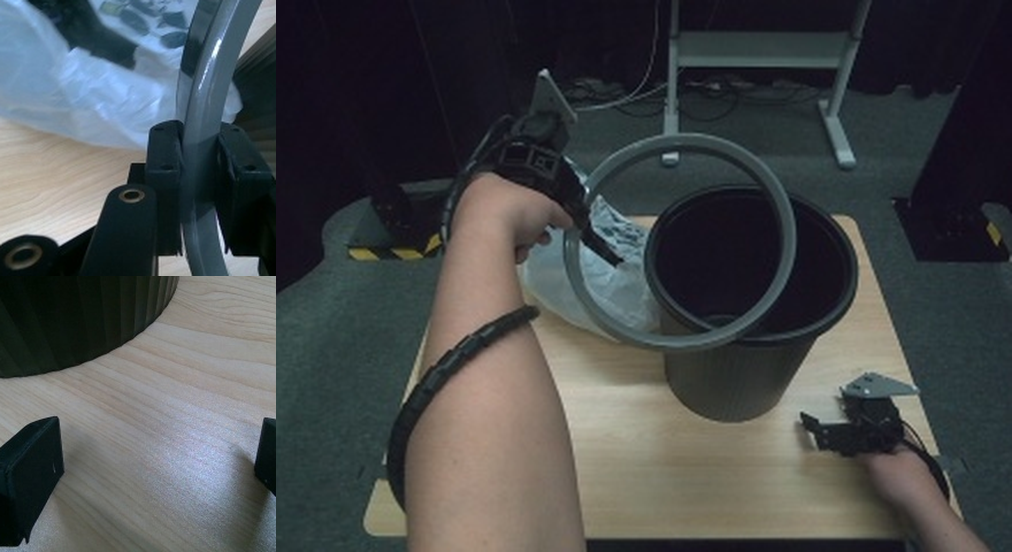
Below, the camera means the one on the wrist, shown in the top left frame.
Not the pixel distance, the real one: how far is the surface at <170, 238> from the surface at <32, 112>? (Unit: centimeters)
Around 24.4 cm.
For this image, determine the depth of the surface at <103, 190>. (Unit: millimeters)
Around 402 mm.
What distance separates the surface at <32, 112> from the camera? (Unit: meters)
Around 0.296 m.
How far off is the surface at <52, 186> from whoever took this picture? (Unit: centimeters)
Around 39.7 cm.
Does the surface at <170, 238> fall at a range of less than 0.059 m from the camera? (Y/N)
N.
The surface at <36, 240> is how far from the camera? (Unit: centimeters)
Around 6.3 cm.
